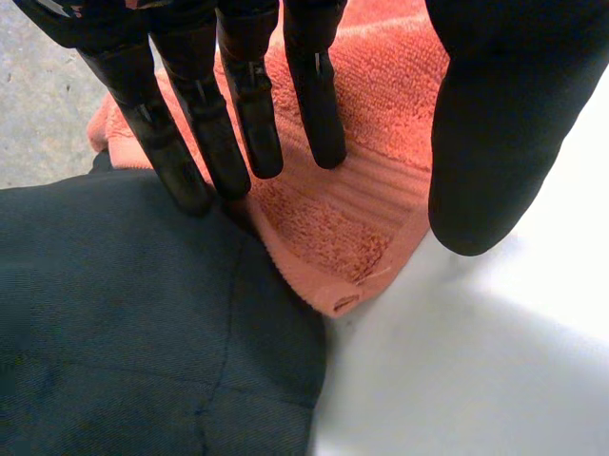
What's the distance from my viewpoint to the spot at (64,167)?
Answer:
roughly 552 mm
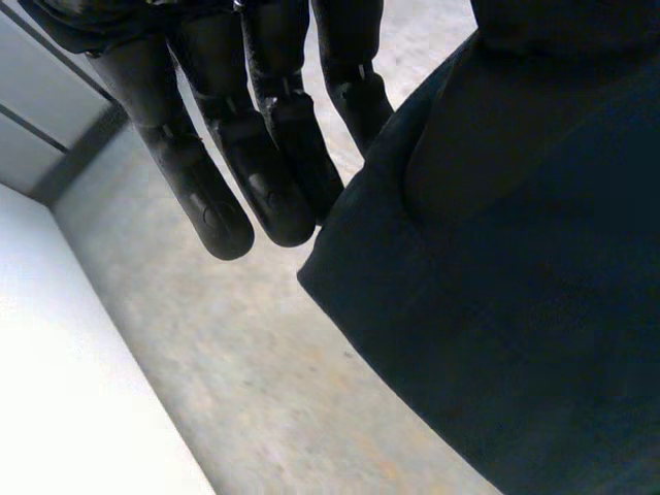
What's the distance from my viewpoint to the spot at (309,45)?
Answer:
roughly 1024 mm
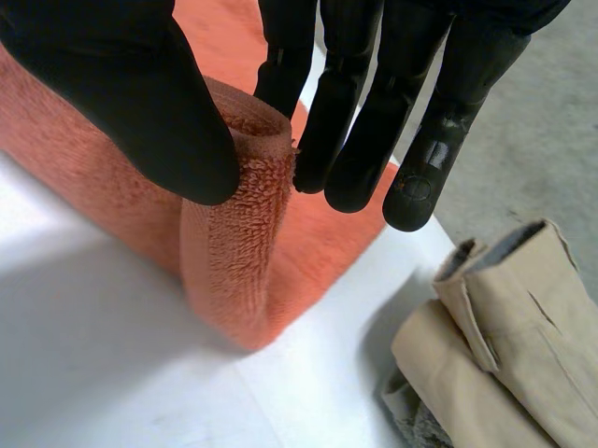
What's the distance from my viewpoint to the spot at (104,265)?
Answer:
roughly 185 mm
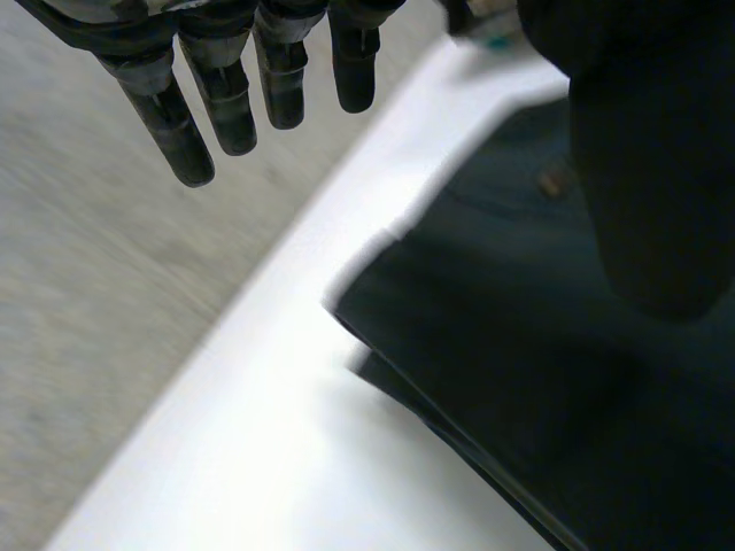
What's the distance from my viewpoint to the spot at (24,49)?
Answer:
roughly 497 mm
